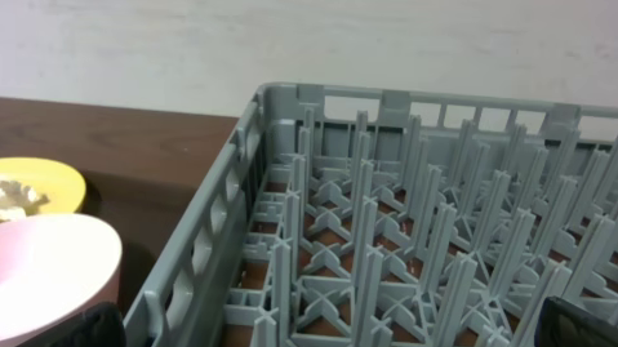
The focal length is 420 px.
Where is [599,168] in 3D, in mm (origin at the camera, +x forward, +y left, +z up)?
(405, -289, 5)

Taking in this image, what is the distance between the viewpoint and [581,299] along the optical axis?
0.309m

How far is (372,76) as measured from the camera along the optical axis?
59.2 cm

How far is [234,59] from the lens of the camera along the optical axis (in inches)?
23.65

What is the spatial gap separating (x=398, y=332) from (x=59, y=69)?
2.023 feet

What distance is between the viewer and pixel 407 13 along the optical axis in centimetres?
54.7

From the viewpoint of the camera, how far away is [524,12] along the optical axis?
1.743 ft

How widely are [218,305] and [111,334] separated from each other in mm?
199

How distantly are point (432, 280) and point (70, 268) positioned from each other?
27.0cm

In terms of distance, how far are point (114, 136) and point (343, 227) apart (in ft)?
1.145

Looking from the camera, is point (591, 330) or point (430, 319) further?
point (430, 319)

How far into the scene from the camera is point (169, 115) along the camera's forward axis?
2.073ft

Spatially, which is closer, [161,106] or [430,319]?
[430,319]

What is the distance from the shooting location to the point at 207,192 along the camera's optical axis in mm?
267

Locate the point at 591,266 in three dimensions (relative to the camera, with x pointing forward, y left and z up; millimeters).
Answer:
(289, -202, -66)

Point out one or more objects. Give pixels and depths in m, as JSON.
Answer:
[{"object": "pink bowl", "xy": [17, 281], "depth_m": 0.304}]

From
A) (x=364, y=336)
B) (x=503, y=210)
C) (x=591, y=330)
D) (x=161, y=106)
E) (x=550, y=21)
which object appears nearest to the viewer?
(x=591, y=330)

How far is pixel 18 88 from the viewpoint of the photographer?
25.91 inches
